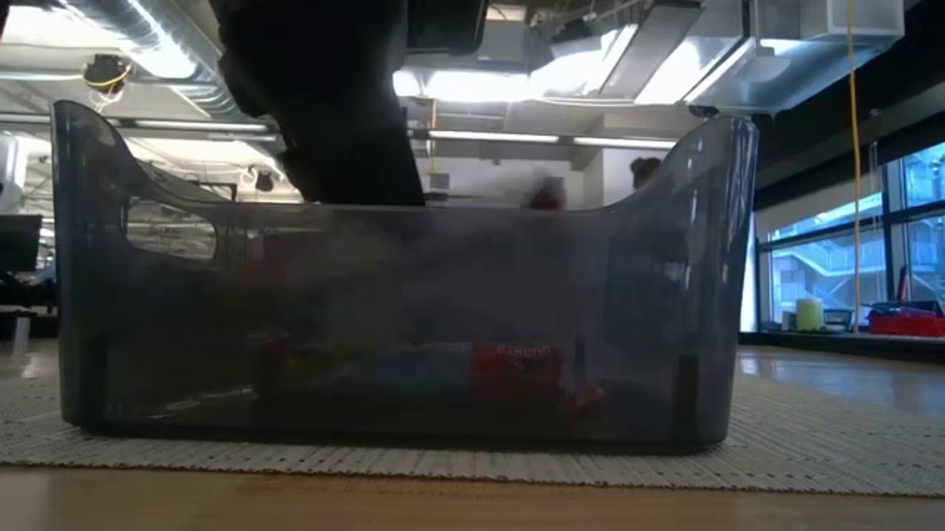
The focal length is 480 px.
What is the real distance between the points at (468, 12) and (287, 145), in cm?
10.9
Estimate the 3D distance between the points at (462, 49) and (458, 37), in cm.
0.8
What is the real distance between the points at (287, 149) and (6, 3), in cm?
32.2
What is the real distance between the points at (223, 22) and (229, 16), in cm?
0.3
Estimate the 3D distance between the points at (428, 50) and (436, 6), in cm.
2.6
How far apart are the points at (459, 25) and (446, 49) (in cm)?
1.6
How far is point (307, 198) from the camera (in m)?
0.256
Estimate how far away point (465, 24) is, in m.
0.217
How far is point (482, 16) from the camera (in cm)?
21.3
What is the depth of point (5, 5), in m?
0.366
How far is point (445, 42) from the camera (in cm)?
22.6
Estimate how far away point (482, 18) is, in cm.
21.4
